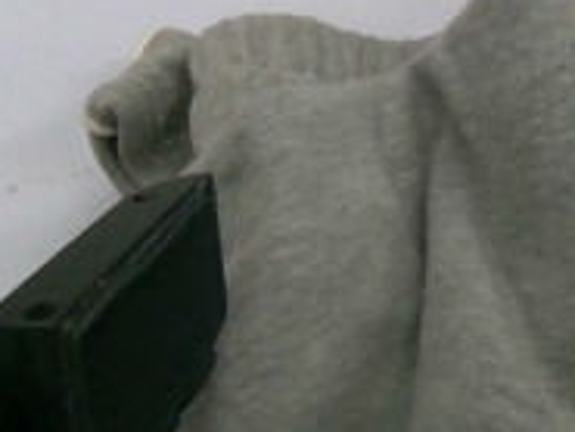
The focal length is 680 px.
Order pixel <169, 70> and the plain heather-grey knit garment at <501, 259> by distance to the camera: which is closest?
Looks like the plain heather-grey knit garment at <501, 259>.
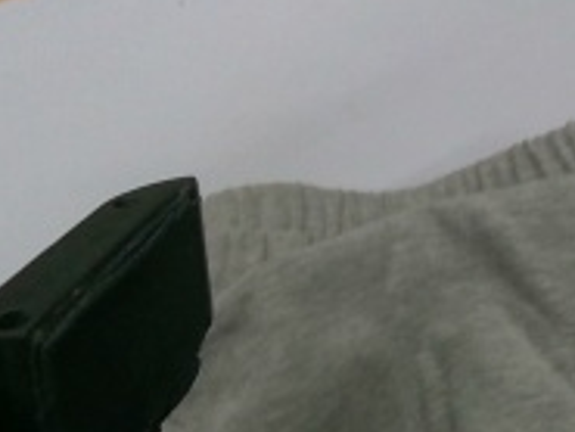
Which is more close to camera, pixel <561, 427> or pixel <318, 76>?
Pixel <561, 427>, it seems.
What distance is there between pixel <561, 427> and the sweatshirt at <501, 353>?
0.022m
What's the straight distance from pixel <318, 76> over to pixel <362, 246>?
Approximately 0.152m.
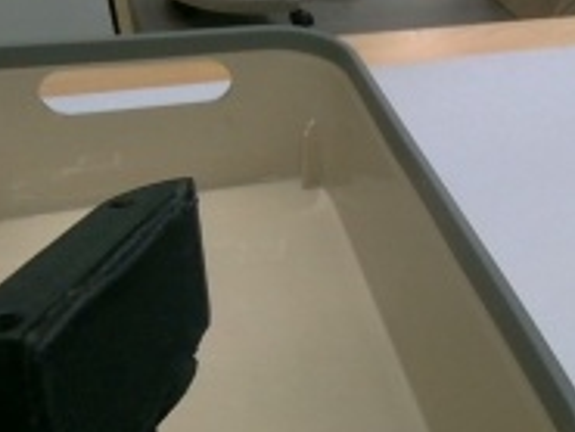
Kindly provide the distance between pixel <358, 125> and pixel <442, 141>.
About 0.122m apart.
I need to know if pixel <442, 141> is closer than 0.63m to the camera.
Yes
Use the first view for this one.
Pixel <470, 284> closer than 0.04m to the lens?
No
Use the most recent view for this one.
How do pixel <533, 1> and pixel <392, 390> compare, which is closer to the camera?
Pixel <392, 390> sits closer.
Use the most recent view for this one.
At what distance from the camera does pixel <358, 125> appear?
The depth is 0.301m.
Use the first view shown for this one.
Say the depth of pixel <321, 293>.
Approximately 0.092m.
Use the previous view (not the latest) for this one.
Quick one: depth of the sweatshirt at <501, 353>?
It's about 0.152m away.
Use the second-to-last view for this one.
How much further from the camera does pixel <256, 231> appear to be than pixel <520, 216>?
About 0.024m further away.
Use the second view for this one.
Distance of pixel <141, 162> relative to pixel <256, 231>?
The distance is about 0.098m.
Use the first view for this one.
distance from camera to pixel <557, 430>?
Somewhere near 0.067m.
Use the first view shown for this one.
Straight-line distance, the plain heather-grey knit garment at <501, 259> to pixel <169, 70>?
My estimate is 0.089m.
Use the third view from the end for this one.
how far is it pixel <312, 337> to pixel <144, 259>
roughly 0.025m
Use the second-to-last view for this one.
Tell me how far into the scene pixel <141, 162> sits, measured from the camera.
I'd estimate 0.264m.
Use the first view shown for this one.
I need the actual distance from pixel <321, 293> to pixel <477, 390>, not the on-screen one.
Roughly 0.026m in a straight line.
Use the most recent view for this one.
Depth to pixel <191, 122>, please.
Looks like 0.345m.
